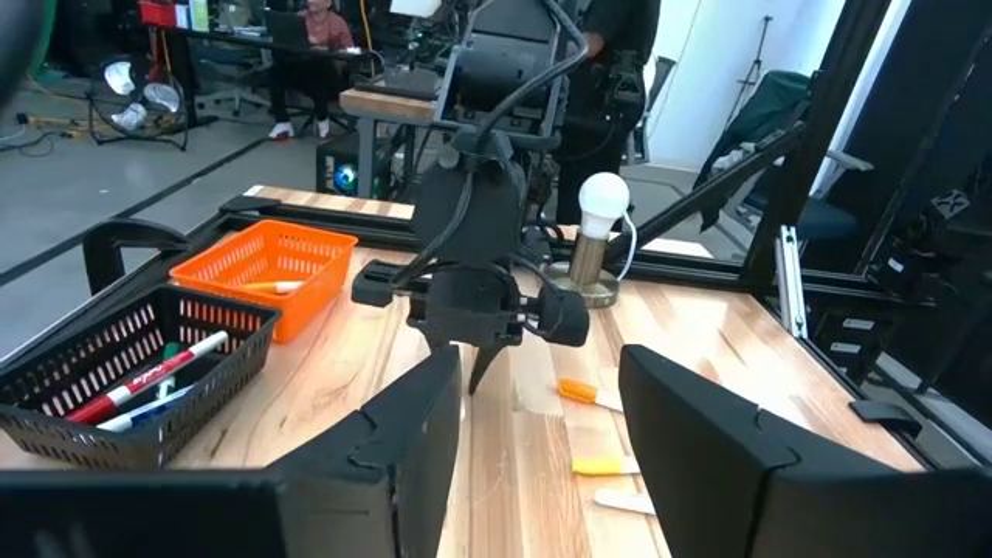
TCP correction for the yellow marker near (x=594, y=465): 60 millimetres to the right; 200 millimetres down
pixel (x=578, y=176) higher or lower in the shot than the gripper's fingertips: higher
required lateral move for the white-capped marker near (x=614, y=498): right
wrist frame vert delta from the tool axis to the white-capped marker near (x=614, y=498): 207 millimetres down
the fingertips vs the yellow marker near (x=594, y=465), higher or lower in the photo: higher
